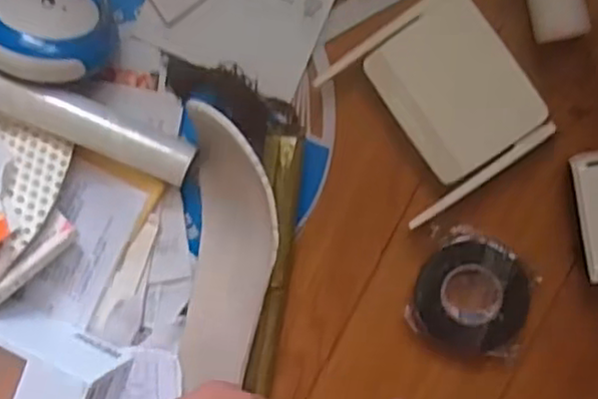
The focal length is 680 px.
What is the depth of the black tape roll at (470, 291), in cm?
50.0
